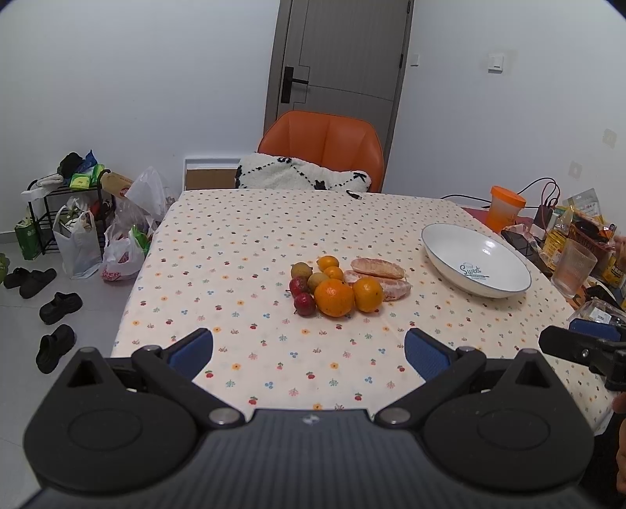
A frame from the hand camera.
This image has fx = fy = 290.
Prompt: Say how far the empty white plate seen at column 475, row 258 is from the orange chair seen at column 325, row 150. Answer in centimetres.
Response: Roughly 79.7 centimetres.

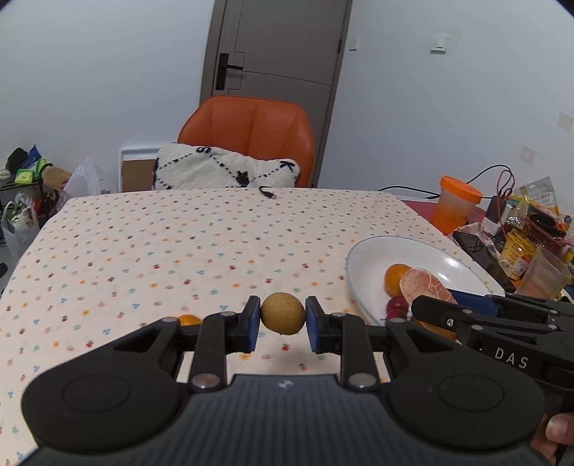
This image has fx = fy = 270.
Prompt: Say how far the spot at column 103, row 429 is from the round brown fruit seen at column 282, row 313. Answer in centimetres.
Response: Roughly 11.5 centimetres.

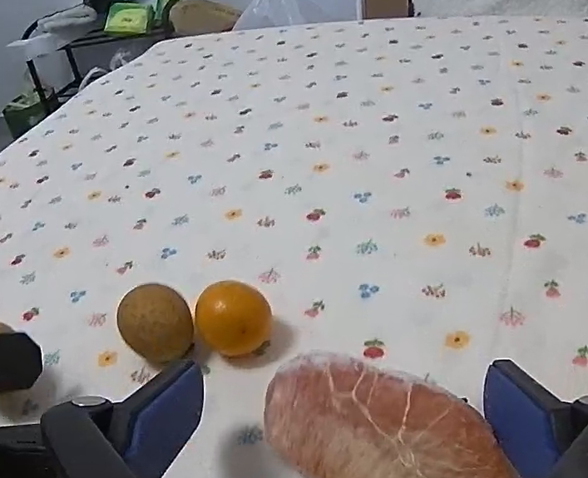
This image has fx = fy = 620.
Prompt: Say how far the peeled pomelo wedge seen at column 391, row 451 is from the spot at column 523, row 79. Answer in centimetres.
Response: Roughly 25.7 centimetres.

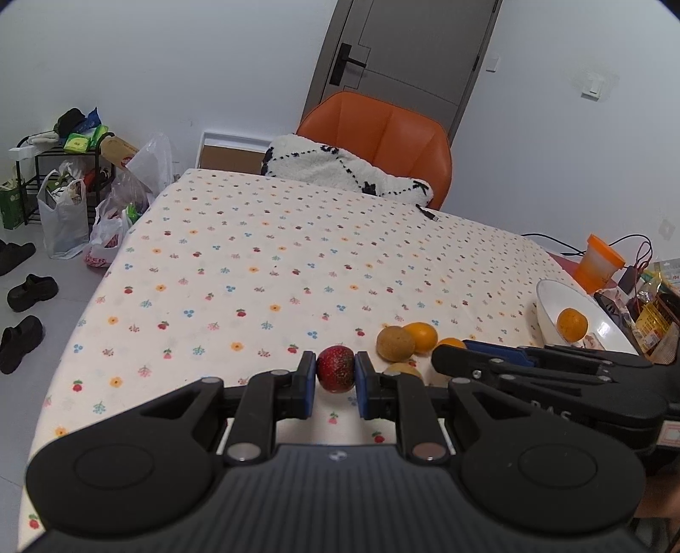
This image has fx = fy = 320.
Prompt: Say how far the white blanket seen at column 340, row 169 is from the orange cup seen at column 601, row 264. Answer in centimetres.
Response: Roughly 67.5 centimetres.

